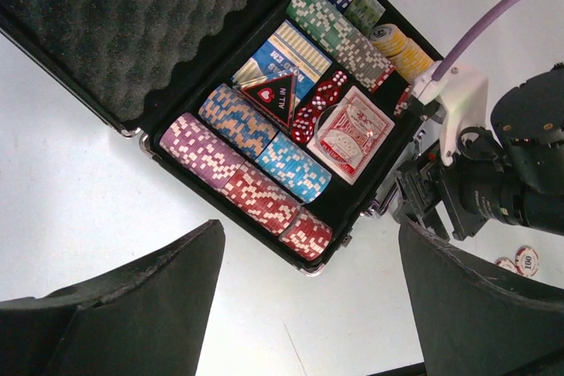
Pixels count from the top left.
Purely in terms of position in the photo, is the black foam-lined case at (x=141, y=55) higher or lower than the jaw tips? higher
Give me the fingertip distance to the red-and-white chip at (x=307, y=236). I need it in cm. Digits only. 17.0
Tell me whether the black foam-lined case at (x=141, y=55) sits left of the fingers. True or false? true
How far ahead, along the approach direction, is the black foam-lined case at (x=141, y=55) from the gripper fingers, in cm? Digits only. 15.4
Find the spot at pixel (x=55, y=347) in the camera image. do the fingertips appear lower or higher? higher
